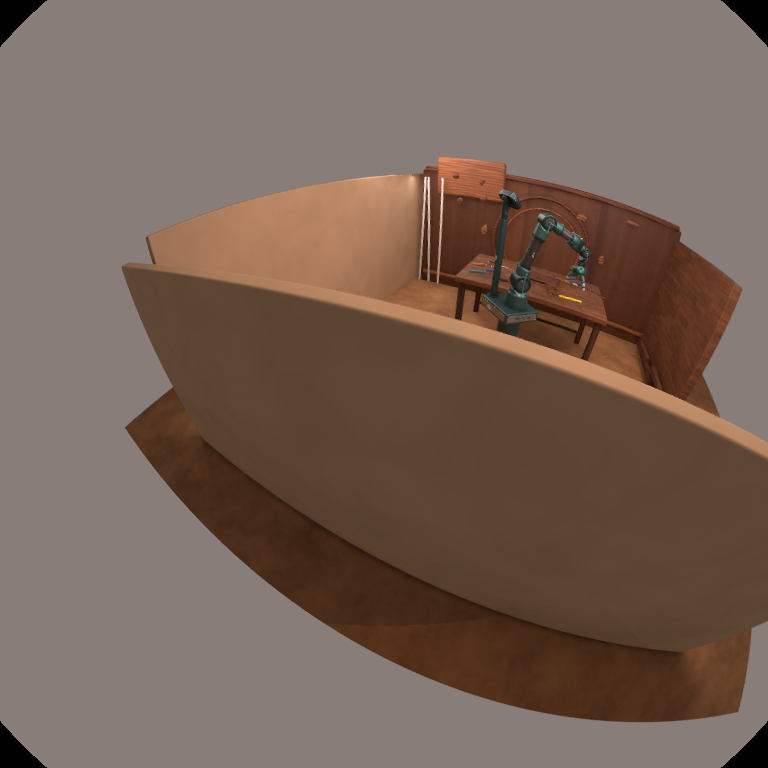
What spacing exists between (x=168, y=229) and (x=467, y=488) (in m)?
1.885

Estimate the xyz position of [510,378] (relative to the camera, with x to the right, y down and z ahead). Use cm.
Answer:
(20.0, -0.9, 45.8)

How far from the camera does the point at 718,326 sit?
4.217ft

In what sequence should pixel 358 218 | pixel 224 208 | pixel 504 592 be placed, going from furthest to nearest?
pixel 358 218
pixel 224 208
pixel 504 592

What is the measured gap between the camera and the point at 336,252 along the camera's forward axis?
267.2cm

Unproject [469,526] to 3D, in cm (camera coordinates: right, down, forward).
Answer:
(24.5, 40.8, 79.5)

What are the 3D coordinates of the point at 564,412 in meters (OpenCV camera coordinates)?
(0.291, 0.046, 0.436)

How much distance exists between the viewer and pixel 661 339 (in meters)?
2.321

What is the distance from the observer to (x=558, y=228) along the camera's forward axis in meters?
1.520

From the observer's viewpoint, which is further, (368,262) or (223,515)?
(368,262)

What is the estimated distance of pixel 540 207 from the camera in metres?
2.856

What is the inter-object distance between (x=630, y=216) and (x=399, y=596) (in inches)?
161.88

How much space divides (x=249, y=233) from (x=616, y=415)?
7.153 feet

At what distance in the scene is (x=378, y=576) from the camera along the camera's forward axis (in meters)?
1.420

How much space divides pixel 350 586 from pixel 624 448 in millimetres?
1484

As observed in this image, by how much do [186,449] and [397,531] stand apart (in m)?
1.874

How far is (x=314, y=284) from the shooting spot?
257.7cm

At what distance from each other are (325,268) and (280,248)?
597 millimetres

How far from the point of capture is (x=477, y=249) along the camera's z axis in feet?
11.840

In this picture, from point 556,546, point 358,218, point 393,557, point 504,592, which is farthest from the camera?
point 358,218

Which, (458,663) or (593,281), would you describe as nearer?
(458,663)

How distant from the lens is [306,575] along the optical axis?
141.3cm

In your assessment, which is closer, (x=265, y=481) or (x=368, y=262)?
(x=265, y=481)
